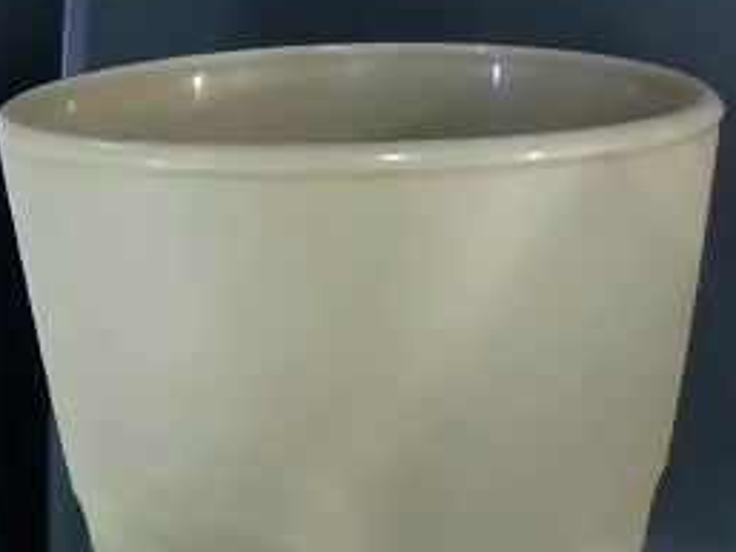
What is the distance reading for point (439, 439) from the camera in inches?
3.58

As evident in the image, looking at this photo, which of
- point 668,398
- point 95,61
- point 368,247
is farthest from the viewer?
point 95,61

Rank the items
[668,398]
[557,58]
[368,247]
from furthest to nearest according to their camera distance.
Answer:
[557,58] → [668,398] → [368,247]

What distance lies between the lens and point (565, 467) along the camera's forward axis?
0.321 ft

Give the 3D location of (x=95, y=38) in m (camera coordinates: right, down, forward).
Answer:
(-0.045, -0.040, 0.167)

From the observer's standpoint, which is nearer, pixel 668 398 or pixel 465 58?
pixel 668 398

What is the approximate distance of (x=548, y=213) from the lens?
0.086 meters

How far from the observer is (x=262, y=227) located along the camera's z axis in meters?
0.083

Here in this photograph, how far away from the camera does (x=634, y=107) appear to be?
125mm

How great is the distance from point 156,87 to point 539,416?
0.235 ft

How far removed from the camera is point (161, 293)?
0.088m

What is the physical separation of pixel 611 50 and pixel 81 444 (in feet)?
0.356

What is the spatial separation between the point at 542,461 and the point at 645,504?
0.086 ft

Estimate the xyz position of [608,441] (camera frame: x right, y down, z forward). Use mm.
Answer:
(24, 16, 100)

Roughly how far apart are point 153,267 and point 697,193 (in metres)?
0.052

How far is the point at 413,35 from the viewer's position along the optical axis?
16.6cm

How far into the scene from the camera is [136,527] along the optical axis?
101mm

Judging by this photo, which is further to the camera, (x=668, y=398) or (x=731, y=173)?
(x=731, y=173)

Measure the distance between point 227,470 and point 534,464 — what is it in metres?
0.029

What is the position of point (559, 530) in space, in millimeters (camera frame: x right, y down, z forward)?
(19, 25, 101)

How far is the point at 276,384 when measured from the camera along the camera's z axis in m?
0.088

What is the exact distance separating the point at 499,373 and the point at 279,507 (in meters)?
0.024

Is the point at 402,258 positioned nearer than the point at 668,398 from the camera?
Yes
